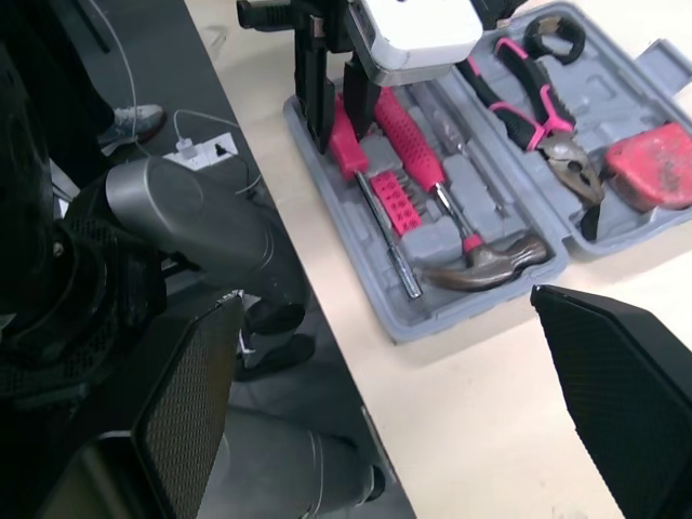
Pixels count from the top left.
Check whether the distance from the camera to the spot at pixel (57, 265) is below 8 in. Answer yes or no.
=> no
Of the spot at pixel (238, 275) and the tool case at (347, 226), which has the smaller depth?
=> The tool case at (347, 226) sits closer.
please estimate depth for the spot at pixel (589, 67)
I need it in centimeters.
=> It's roughly 33.1 cm from the lens.
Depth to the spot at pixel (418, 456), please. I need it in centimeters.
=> About 24.0 cm.
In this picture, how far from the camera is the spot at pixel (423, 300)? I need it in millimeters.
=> It's roughly 264 mm from the lens.
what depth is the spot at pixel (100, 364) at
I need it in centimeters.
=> Approximately 28.3 cm.
